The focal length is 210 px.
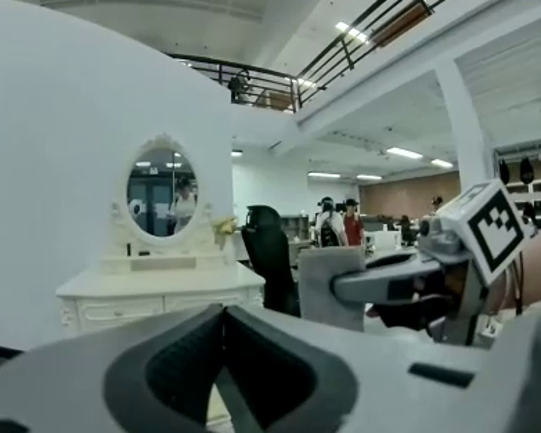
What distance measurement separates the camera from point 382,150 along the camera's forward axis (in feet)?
14.581

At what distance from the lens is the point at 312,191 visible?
213.64 inches

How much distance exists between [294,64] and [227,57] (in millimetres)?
2012

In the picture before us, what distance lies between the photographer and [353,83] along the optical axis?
2327 mm

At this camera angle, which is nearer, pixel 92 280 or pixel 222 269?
pixel 92 280

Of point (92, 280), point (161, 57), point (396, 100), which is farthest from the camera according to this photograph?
point (396, 100)

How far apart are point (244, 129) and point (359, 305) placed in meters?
3.479

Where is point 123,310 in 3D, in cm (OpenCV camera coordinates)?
(-60.1, 41.9, 71.3)

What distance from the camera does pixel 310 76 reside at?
125.73 inches

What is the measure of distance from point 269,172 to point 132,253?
3.897 m

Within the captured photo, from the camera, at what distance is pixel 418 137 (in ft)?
12.871

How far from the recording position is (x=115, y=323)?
0.689m

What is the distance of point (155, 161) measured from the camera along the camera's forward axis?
115.9cm

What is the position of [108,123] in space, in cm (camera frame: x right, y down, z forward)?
(-99.7, -58.4, 98.2)

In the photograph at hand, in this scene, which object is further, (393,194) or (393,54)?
(393,194)

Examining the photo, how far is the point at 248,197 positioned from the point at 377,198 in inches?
163.99

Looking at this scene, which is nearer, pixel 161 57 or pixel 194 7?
pixel 161 57

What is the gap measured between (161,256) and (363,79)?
2.815 metres

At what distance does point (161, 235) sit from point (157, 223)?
8.3 centimetres

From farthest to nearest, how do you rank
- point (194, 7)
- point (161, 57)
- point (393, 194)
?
point (393, 194)
point (194, 7)
point (161, 57)

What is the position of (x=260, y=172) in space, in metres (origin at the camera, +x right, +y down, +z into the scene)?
(-0.199, -0.975, 4.537)

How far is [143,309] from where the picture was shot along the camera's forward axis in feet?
2.497

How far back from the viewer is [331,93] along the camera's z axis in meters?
2.700
